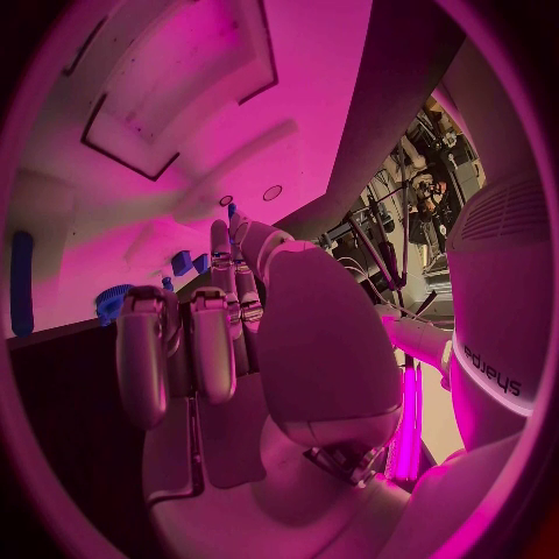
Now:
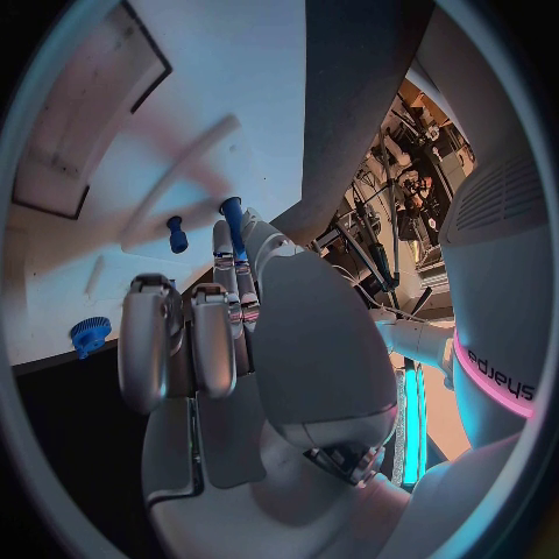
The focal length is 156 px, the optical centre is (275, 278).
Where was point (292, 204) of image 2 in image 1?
[317, 197]
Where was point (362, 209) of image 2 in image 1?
[376, 206]
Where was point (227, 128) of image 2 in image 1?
[286, 128]
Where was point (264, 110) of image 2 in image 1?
[316, 118]
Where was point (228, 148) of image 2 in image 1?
[283, 144]
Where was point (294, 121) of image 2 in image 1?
[335, 129]
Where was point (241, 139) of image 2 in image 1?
[294, 138]
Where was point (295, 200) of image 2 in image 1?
[320, 194]
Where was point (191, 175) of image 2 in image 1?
[250, 162]
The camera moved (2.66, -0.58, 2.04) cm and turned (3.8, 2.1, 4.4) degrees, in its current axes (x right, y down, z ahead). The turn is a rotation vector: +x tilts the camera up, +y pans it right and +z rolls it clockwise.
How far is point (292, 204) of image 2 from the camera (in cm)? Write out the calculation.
Match in image 1: (317, 197)
Lens distortion: too large to triangulate
Depth by eye ≈ 22.5 cm
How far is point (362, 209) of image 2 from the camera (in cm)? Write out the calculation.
Match in image 1: (376, 206)
Lens distortion: too large to triangulate
Depth by eye ≈ 59.9 cm
